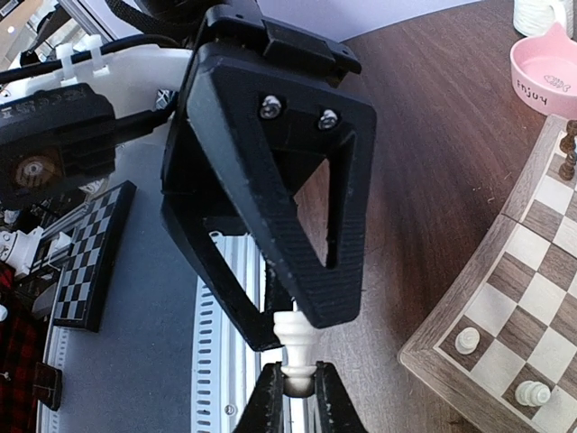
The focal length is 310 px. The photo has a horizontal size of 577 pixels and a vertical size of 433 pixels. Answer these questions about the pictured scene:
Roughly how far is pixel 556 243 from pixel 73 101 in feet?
0.983

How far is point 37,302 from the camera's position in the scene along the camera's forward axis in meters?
0.781

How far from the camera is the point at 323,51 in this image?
0.328 feet

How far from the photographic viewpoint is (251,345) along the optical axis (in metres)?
0.103

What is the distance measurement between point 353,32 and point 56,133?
0.591 m

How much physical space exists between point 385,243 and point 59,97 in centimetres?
26.5

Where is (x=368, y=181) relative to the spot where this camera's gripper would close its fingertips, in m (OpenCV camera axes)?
(0.023, -0.065, 0.005)

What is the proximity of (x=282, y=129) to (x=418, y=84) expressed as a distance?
0.347 metres

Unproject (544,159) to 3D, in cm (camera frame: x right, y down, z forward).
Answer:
(22.9, -5.0, 20.9)

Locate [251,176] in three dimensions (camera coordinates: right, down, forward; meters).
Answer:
(-0.010, -0.009, 0.076)

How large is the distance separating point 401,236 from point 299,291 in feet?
0.720

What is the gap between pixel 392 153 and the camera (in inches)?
12.66

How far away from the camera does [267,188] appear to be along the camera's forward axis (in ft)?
0.253

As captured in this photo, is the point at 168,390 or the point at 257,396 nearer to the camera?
the point at 257,396

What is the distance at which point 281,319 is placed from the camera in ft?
0.283

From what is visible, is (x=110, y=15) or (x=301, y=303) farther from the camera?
(x=110, y=15)

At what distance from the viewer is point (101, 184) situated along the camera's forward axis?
2.027 ft

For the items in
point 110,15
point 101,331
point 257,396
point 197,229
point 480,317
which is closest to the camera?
point 257,396

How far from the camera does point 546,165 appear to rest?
206mm

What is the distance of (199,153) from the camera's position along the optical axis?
4.48 inches

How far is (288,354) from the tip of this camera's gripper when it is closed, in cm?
1.6

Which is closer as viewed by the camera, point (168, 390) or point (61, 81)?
point (61, 81)

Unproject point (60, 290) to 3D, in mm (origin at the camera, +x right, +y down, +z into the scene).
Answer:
(-443, 147, 456)

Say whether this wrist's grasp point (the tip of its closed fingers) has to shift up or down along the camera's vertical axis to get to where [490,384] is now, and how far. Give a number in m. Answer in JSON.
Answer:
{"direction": "down", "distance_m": 0.062}

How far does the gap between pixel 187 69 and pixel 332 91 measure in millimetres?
56

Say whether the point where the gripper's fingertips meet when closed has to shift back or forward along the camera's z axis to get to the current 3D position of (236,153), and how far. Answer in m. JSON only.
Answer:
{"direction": "back", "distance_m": 0.017}

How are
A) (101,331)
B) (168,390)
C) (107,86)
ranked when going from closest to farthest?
(107,86) → (168,390) → (101,331)
